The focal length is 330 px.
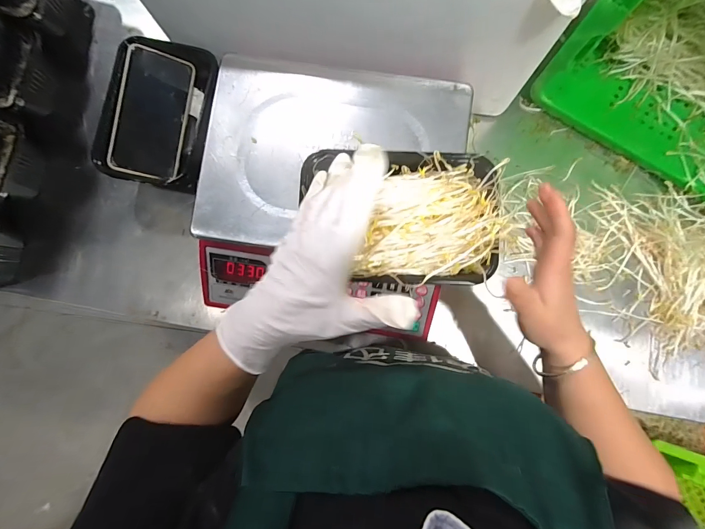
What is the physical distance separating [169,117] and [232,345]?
353 mm

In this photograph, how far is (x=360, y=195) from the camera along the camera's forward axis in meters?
0.24

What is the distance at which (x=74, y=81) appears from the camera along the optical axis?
1.690 ft

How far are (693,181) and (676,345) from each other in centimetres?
23.1

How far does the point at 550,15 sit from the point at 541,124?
207 millimetres

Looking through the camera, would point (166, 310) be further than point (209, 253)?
Yes

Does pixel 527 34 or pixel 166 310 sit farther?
pixel 166 310

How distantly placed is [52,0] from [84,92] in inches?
4.39

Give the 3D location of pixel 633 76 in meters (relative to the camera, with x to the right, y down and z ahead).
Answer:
(0.404, -0.270, 0.463)

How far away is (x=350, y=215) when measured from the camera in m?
0.24

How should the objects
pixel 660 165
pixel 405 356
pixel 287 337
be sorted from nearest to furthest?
pixel 287 337 → pixel 405 356 → pixel 660 165

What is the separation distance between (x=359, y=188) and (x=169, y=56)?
14.95 inches

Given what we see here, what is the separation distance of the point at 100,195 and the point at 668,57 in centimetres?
81.7

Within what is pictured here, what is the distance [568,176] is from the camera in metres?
0.47

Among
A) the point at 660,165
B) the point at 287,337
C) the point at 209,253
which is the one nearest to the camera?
the point at 287,337

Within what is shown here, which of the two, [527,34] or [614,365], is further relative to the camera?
[614,365]

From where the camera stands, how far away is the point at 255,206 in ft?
1.23

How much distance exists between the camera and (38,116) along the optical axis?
0.47 metres

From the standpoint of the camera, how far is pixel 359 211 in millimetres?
237

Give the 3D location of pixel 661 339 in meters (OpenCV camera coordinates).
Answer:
(0.434, 0.106, 0.439)

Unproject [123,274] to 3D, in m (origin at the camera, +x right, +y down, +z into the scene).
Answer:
(-0.337, 0.016, 0.493)

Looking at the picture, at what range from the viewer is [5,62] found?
429 mm

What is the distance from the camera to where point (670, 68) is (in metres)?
0.44
